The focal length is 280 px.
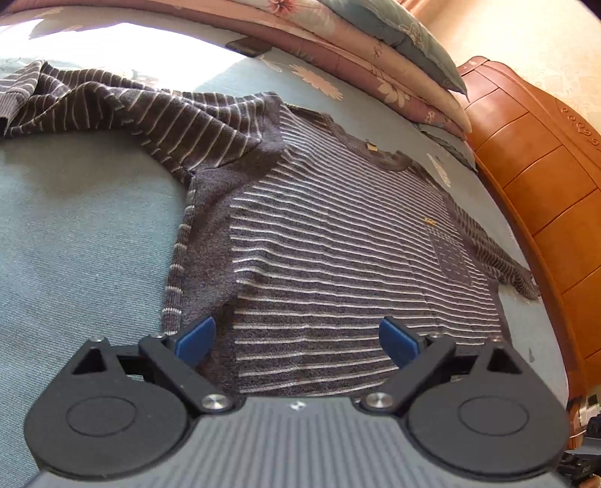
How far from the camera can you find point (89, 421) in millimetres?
42

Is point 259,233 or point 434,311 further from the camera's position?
point 434,311

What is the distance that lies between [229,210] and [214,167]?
43 mm

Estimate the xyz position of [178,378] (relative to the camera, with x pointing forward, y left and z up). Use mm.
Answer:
(67, 33, -35)

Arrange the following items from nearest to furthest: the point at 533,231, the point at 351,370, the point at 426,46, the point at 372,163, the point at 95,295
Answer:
the point at 95,295 < the point at 351,370 < the point at 372,163 < the point at 426,46 < the point at 533,231

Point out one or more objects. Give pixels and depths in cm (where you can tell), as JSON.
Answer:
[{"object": "grey knitted sweater", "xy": [338, 244], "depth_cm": 27.1}, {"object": "wooden headboard", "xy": [545, 169]}, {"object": "teal bedsheet", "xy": [75, 225], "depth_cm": 14.6}, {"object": "pillow", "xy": [357, 49], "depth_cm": 67.1}]

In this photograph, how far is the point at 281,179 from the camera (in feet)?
0.899

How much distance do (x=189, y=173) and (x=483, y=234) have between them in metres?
0.643

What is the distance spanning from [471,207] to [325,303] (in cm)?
64.8

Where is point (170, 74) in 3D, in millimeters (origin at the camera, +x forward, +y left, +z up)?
(301, 176, 248)

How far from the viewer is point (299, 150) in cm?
31.4

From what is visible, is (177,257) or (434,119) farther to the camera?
(434,119)

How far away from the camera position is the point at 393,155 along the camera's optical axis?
18.93 inches

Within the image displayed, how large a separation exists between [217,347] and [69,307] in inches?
3.77

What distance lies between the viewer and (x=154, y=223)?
7.14 inches

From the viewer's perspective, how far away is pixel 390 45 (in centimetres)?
67.9

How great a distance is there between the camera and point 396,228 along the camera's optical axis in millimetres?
353

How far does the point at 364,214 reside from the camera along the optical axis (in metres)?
0.329
